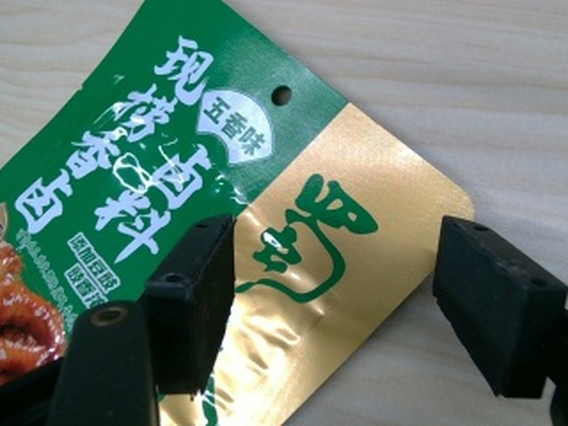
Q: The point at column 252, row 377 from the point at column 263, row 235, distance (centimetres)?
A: 4.6 cm.
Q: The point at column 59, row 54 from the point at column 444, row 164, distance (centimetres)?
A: 19.0 cm.
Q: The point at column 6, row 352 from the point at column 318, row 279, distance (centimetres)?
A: 11.8 cm.
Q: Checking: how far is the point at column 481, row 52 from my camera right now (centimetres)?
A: 13.6 cm.
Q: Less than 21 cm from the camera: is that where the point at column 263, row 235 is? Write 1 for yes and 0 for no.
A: 1
